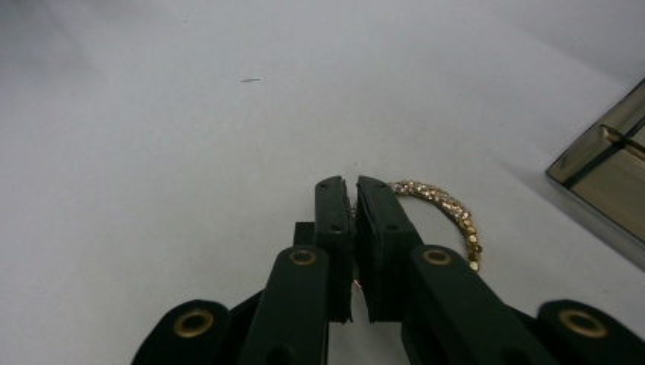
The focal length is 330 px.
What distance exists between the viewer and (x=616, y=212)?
9.9 cm

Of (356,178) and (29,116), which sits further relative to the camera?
(29,116)

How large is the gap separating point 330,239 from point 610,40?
144 millimetres

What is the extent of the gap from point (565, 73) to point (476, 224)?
7.4 cm

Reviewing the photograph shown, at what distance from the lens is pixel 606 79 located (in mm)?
124

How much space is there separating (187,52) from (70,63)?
0.210 ft

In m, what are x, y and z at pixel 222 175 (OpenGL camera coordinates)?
(-0.038, 0.003, -0.128)

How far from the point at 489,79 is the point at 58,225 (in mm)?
179

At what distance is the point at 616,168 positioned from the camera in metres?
0.088

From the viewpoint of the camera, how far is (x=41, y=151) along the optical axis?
145mm

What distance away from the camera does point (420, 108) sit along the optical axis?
0.129 metres

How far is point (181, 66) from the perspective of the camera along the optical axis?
0.514 feet

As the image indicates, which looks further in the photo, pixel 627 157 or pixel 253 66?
pixel 253 66

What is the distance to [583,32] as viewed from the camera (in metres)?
0.135

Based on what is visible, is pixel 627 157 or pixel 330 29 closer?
pixel 627 157

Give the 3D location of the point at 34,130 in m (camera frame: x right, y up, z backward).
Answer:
(-0.132, 0.025, -0.151)

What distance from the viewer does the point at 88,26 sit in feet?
0.588

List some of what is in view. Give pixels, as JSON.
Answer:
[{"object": "gold chain ring", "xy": [449, 209]}]
